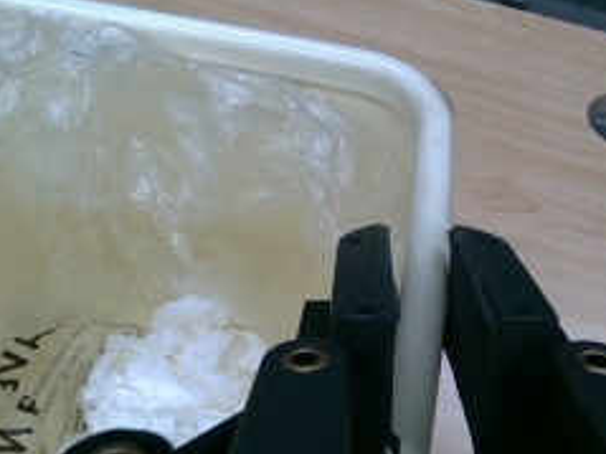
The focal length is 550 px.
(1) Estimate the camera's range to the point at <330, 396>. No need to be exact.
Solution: The depth is 6 cm.
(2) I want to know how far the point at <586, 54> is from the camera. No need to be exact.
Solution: It's 36 cm away.
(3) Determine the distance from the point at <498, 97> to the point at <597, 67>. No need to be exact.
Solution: About 8 cm apart.
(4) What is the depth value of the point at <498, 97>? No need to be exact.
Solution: Somewhere near 34 cm.
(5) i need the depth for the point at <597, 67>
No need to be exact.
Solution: Looks like 35 cm.
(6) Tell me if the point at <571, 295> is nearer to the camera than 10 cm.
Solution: nope
